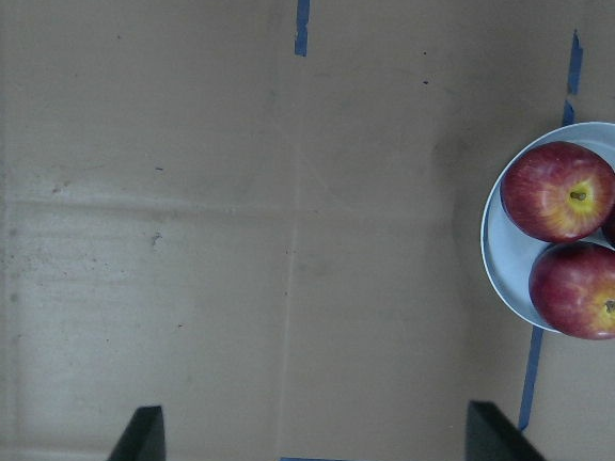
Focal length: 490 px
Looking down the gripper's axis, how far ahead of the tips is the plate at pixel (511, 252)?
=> 28 centimeters.
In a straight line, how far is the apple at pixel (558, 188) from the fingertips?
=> 30 centimeters.
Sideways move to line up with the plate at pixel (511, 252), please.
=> Right by 20 centimeters.
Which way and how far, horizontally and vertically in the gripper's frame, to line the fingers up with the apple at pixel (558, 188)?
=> Right by 20 centimeters, up by 8 centimeters.
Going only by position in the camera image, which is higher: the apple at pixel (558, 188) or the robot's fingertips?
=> The apple at pixel (558, 188).
